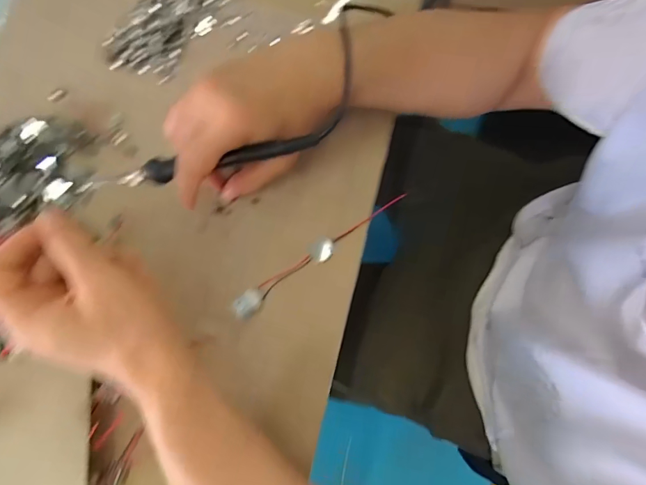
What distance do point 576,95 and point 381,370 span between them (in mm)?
327

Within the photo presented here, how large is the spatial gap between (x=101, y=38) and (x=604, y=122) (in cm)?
47.7

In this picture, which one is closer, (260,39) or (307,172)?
(307,172)

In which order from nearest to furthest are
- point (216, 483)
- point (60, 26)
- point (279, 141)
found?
point (216, 483), point (279, 141), point (60, 26)

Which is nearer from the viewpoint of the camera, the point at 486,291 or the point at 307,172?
the point at 307,172

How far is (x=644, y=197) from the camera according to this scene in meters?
0.312

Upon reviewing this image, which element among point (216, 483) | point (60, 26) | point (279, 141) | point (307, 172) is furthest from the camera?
point (60, 26)

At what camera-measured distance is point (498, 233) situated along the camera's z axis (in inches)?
20.03

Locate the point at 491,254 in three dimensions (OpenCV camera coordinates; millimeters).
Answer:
(209, 16, 503)

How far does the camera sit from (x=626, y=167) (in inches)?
12.72

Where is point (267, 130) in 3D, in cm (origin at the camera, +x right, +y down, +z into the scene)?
(-4.1, -8.2, 29.9)

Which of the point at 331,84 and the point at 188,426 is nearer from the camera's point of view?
the point at 188,426

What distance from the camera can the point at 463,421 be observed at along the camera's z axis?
45.3 centimetres

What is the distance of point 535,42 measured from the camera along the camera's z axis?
1.217 ft

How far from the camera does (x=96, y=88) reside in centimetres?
40.3

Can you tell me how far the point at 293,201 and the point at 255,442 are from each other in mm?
204

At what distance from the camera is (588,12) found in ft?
1.105

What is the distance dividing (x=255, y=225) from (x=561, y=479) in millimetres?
304

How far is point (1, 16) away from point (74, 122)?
14.2 centimetres

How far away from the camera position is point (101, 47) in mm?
410

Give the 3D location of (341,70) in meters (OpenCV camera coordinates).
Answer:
(0.014, -0.133, 0.317)

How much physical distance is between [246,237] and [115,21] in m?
0.266

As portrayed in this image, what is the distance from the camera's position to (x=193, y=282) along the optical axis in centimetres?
34.9
